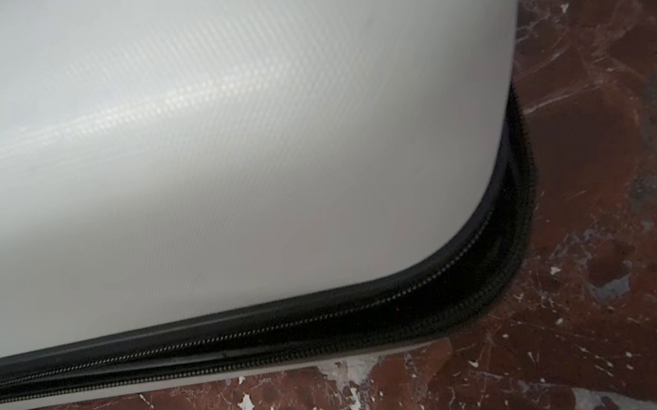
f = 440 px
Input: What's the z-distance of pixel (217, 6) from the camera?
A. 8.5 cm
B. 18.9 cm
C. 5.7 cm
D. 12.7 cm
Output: A. 8.5 cm
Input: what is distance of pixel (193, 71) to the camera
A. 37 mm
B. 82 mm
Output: B. 82 mm
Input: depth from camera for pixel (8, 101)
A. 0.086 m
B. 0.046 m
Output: A. 0.086 m
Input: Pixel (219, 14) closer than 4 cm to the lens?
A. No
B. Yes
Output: A. No
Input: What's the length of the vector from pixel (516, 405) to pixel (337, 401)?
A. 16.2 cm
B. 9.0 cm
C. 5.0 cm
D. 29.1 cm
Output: B. 9.0 cm
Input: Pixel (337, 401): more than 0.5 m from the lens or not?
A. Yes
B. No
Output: B. No
